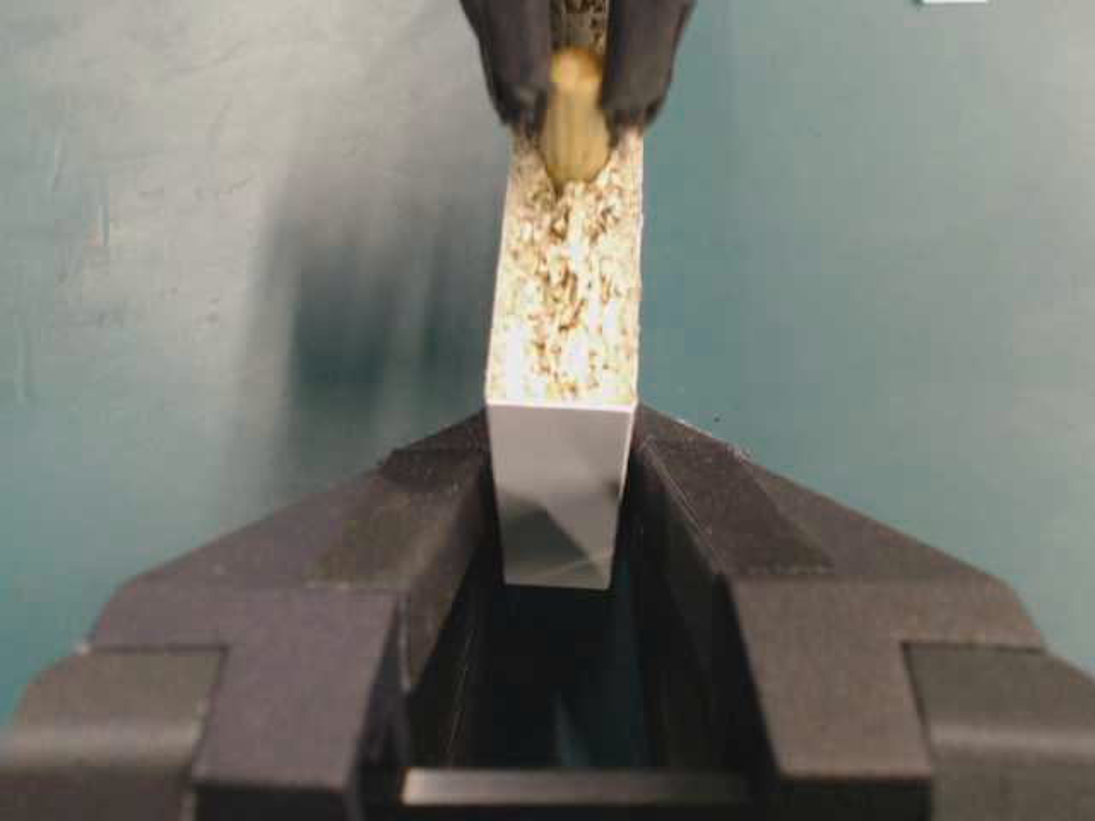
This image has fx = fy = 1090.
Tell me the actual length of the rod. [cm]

1.4 cm

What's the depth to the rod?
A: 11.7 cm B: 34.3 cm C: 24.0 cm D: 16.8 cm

A: 11.7 cm

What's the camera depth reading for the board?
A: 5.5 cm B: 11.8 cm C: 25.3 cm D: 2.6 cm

B: 11.8 cm

